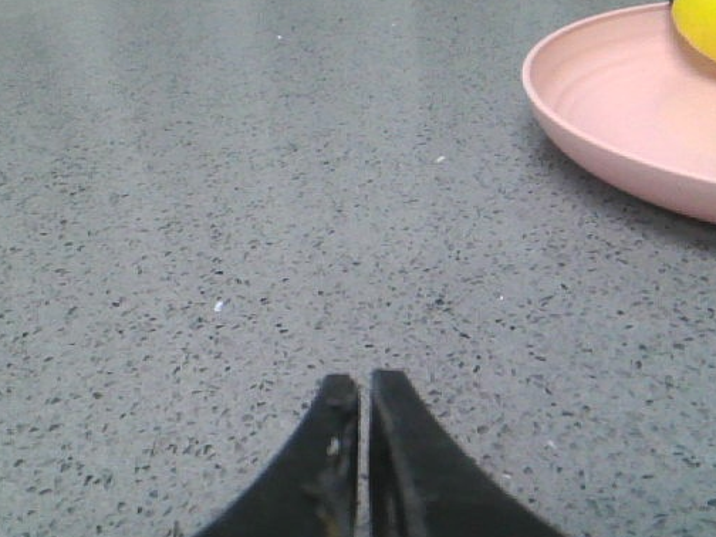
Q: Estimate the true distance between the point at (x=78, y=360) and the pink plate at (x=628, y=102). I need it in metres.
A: 0.251 m.
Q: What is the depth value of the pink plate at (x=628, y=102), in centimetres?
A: 31.4 cm.
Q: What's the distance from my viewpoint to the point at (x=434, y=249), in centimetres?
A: 23.8 cm.
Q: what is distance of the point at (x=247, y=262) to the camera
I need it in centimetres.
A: 23.9 cm.
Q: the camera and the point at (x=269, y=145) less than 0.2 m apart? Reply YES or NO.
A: NO.
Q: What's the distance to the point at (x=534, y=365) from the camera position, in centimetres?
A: 19.0 cm.
